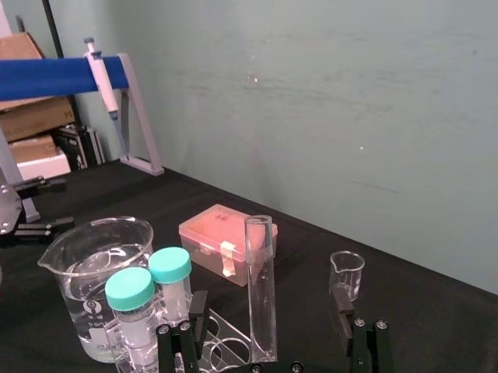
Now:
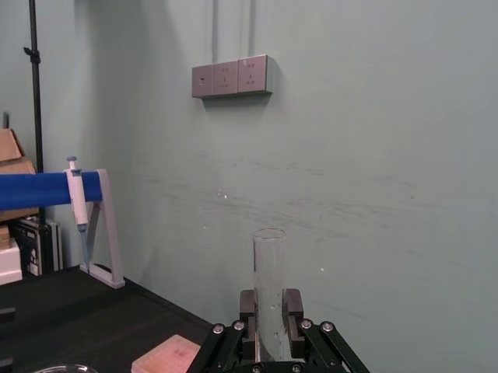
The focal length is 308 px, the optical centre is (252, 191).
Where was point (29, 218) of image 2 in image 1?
[67, 127]
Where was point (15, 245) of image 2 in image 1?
[61, 153]
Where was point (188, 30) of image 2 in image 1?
out of view
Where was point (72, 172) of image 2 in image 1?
[92, 55]
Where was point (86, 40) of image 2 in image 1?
out of view
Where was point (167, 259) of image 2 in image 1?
[202, 153]
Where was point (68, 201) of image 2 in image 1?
[95, 89]
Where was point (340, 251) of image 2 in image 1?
[382, 126]
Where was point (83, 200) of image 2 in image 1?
[109, 85]
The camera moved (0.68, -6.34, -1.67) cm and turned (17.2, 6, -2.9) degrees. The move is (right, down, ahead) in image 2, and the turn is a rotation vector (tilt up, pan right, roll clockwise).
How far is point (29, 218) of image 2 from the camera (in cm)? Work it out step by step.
In image 1: (67, 127)
Lens distortion: small
Corrected for the turn = (67, 127) rotated by (-17.2, -6, 2.9) degrees = (26, 209)
Parallax in y = 209 - 218 = -9 px, too small to triangulate
Estimated depth ≈ 164.3 cm
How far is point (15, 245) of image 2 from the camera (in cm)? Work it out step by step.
In image 1: (61, 153)
Lens distortion: small
Corrected for the turn = (61, 153) rotated by (-17.2, -6, 2.9) degrees = (12, 236)
Parallax in y = 236 - 245 = -9 px, too small to triangulate
Estimated depth ≈ 156.2 cm
